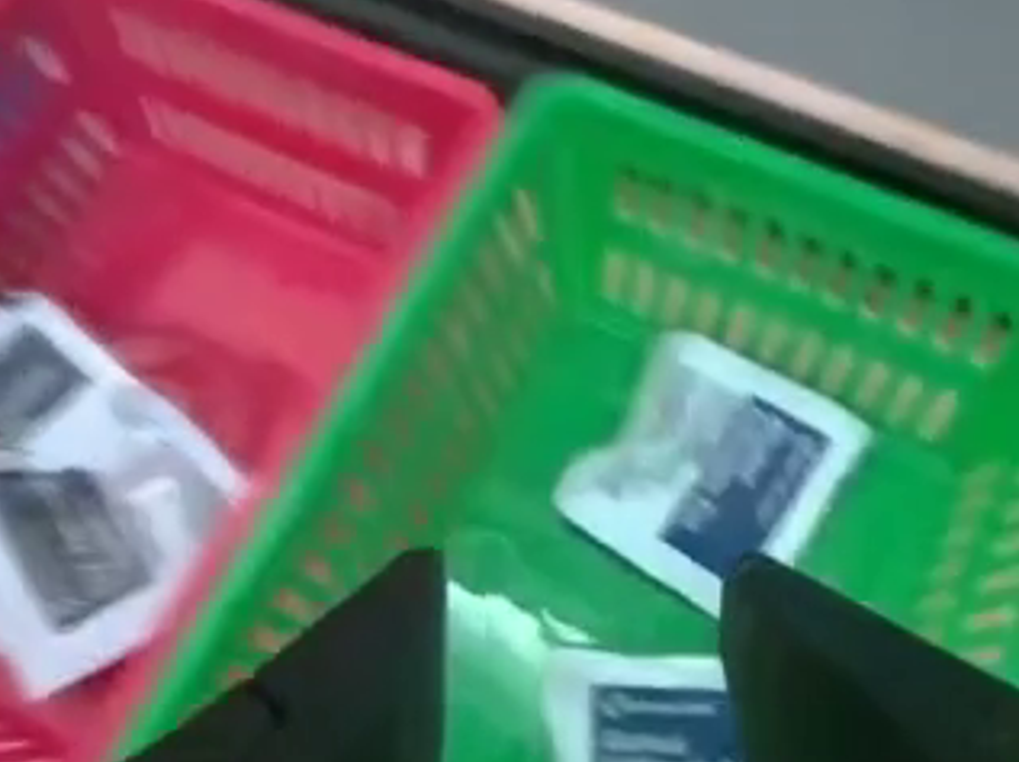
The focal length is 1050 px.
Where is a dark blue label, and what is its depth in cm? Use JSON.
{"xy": [766, 454], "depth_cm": 21.3}
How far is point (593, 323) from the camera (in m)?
0.229
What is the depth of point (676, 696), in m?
0.194
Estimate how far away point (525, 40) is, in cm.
24.8
